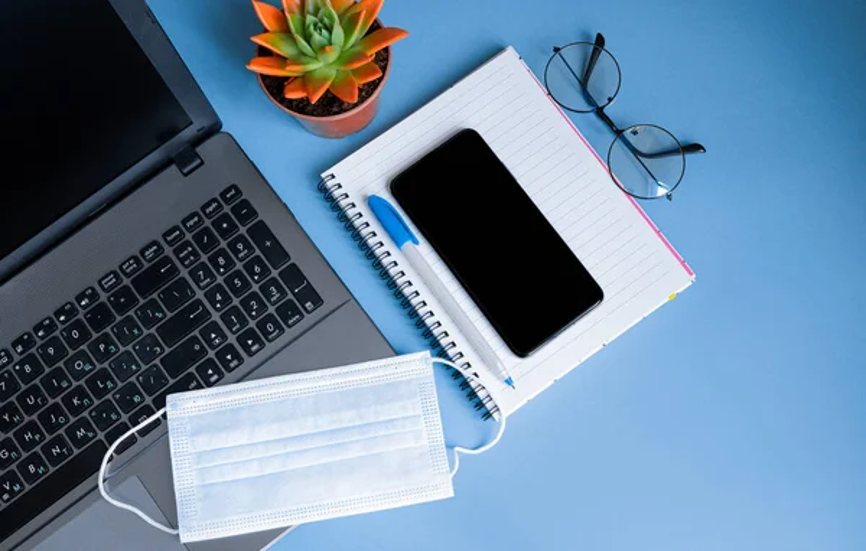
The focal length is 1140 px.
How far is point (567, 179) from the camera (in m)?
0.756
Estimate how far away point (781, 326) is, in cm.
76.2
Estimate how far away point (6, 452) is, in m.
0.705
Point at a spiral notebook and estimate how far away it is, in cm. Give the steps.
Position in the image: (550, 189)
Edges: (394, 126), (634, 322)
Apparent size = sqrt((634 - 394)^2 + (322 - 126)^2) = 310 px
Physical size: about 20.5 cm
Depth = focal length * physical size / apparent size = 1140 * 20.5 / 310 = 75.4 cm
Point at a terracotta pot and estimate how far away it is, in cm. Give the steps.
Position in the image: (339, 120)
Edges: (280, 108), (377, 106)
Apparent size = sqrt((377 - 280)^2 + (108 - 106)^2) = 97 px
Physical size: about 6.2 cm
Depth = focal length * physical size / apparent size = 1140 * 6.2 / 97 = 72.9 cm
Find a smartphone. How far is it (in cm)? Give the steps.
Position in the image: (495, 243)
Edges: (426, 156), (565, 326)
Apparent size = sqrt((565 - 426)^2 + (326 - 156)^2) = 220 px
Physical size: about 14.2 cm
Depth = focal length * physical size / apparent size = 1140 * 14.2 / 220 = 73.6 cm
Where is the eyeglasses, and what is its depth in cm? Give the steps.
Position in the image: (631, 144)
Edges: (557, 46), (673, 192)
Apparent size = sqrt((673 - 557)^2 + (192 - 46)^2) = 186 px
Physical size: about 12.6 cm
Depth = focal length * physical size / apparent size = 1140 * 12.6 / 186 = 77.2 cm
